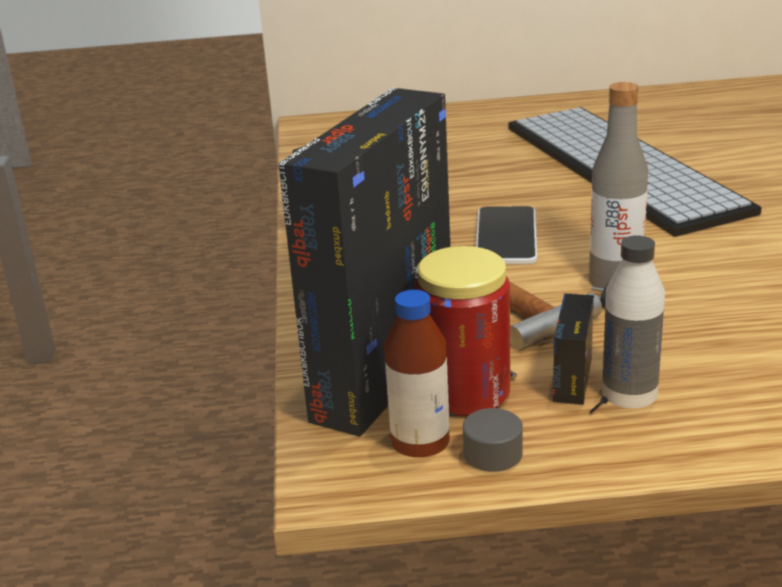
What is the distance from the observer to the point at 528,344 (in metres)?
1.148

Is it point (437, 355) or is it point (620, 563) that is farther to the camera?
point (620, 563)

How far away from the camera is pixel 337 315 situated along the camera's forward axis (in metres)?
0.979

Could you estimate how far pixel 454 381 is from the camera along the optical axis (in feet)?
3.387

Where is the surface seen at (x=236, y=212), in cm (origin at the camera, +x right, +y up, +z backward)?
(-51.0, 26.6, -364.8)

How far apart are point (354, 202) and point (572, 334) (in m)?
0.249

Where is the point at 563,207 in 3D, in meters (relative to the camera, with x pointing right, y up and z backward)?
(0.227, 0.113, -1.455)

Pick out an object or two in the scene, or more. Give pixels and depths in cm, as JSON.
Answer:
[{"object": "box", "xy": [573, 348], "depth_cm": 103.3}, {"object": "phone", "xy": [508, 233], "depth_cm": 137.8}]

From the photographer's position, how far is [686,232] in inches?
53.64

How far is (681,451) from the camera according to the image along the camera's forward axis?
0.990 metres

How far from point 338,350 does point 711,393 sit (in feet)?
1.198

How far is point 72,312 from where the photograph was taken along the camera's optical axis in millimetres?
3117

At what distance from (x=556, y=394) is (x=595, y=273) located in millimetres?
237

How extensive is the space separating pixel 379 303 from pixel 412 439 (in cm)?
12.8

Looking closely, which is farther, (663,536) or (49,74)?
(49,74)

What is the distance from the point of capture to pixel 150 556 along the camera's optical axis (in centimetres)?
221.2

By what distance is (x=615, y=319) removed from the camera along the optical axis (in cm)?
101.6
